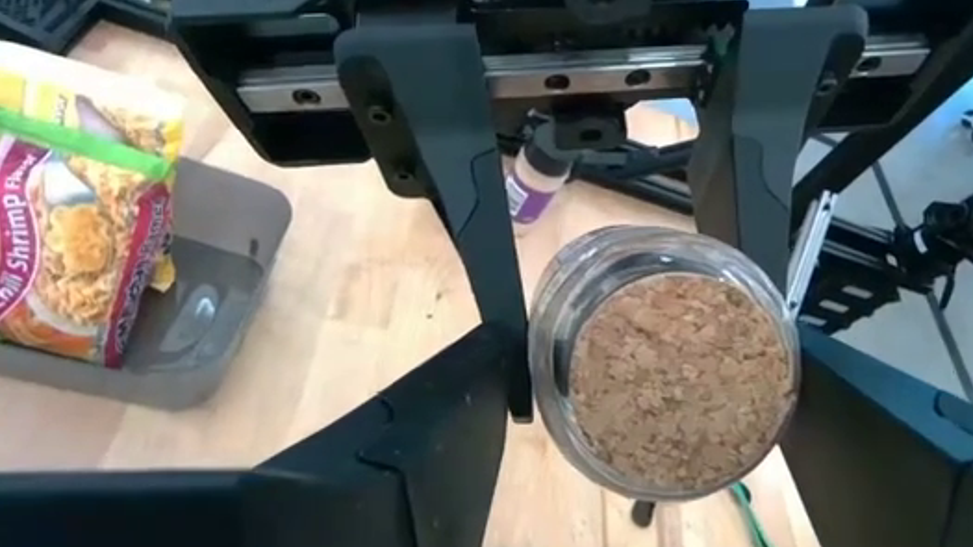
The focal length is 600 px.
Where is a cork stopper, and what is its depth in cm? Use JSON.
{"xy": [679, 379], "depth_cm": 8.1}
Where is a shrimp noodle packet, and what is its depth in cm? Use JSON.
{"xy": [71, 197], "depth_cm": 32.1}
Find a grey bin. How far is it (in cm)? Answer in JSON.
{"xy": [221, 293], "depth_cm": 42.8}
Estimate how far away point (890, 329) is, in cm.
217.2
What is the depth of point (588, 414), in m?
0.081
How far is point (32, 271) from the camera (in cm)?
32.4
